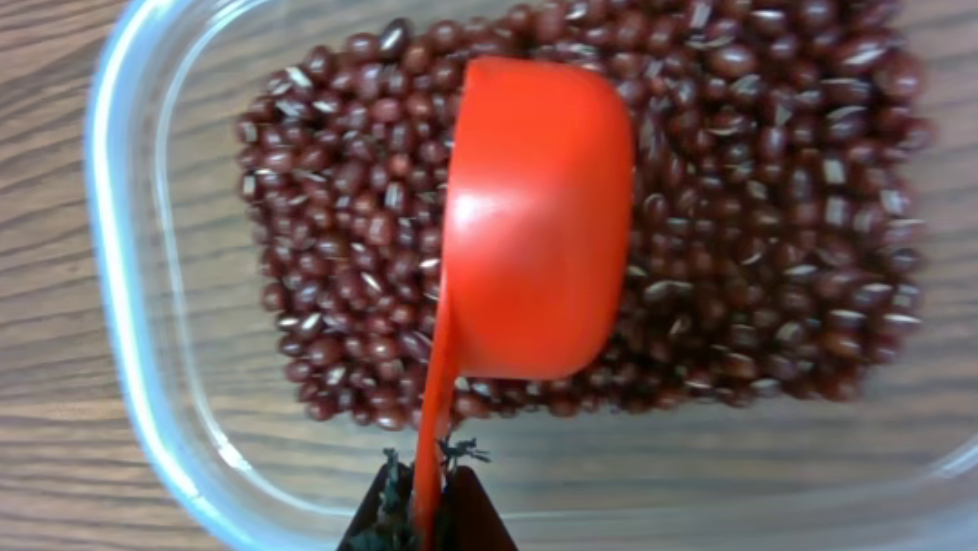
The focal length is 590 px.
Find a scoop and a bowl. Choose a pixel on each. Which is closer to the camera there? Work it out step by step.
Scoop: at (538, 211), depth ≈ 9.1 cm
Bowl: at (703, 501), depth ≈ 15.6 cm
Compare the depths: 9.1 < 15.6
Closer: scoop
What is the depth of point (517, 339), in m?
0.097
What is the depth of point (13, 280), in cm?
20.4
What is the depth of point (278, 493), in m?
0.186
